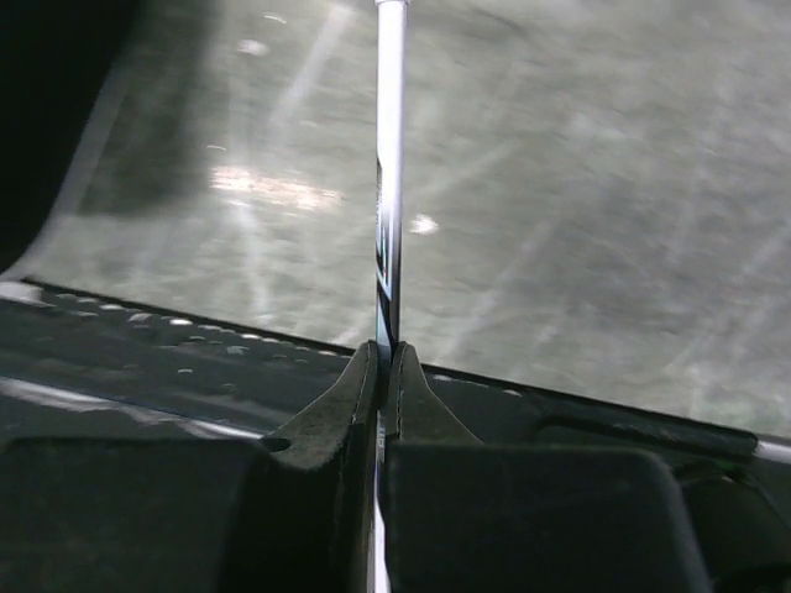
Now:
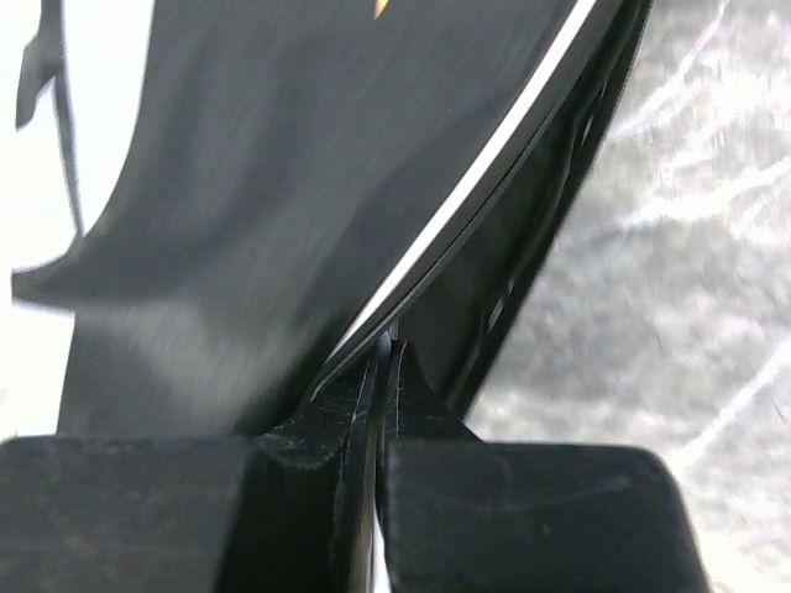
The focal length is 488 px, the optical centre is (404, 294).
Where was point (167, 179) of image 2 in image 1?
out of view
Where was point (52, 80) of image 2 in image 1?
out of view
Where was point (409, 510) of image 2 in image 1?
on the gripper
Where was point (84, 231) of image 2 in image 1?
out of view
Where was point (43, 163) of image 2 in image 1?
out of view
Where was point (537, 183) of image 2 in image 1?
out of view
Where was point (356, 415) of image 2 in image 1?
on the gripper
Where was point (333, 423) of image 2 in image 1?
on the gripper
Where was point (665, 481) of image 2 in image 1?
on the gripper
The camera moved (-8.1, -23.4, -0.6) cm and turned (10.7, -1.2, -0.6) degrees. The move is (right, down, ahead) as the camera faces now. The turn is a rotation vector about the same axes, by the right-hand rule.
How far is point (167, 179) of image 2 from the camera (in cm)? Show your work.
Match in image 1: out of view, so can't triangulate
Estimated depth: about 21.2 cm
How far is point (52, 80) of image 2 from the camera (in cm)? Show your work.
Match in image 1: out of view, so can't triangulate
Estimated depth: about 20.4 cm
